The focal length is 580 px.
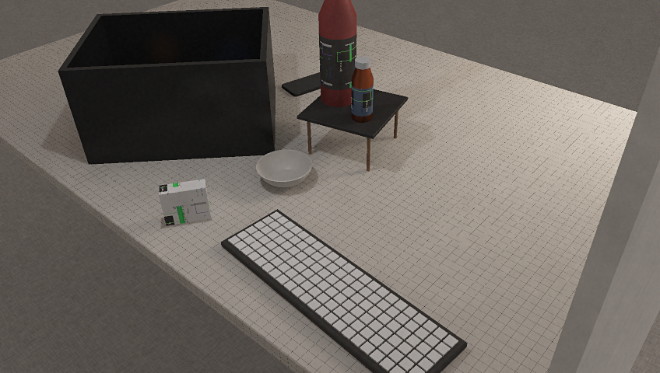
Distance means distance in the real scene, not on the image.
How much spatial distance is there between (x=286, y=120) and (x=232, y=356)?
95.6 centimetres

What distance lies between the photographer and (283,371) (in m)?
1.909

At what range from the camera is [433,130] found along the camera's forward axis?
52.53 inches

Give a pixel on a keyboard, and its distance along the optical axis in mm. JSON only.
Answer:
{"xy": [343, 298], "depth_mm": 912}

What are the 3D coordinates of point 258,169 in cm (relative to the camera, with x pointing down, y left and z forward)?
(-3.3, 14.4, 116.3)

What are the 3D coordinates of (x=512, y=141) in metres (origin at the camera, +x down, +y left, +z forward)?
(-0.099, -0.405, 1.292)

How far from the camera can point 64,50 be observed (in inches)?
68.28

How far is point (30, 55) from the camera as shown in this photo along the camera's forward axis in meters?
1.708

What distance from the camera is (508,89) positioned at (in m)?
1.486

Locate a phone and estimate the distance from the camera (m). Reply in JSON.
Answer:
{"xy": [303, 85], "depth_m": 1.509}

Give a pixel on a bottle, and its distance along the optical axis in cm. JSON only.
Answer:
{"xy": [362, 91], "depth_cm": 113.2}

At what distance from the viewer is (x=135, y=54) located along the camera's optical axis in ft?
4.622

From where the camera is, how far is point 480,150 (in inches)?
49.89

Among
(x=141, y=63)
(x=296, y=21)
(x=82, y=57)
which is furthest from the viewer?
(x=296, y=21)

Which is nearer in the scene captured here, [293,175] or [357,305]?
[357,305]

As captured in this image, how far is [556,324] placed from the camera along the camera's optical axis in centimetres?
88.5

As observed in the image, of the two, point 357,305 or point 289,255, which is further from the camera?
point 289,255

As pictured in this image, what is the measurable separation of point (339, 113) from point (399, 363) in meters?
0.567

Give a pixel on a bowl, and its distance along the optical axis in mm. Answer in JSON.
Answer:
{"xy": [284, 168], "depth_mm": 1217}

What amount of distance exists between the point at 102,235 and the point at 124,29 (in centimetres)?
132.3

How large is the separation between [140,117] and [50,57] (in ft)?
2.284
